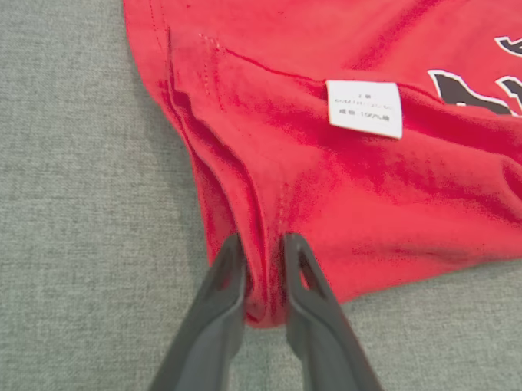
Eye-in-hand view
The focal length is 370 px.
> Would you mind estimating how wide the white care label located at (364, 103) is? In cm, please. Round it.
approximately 3 centimetres
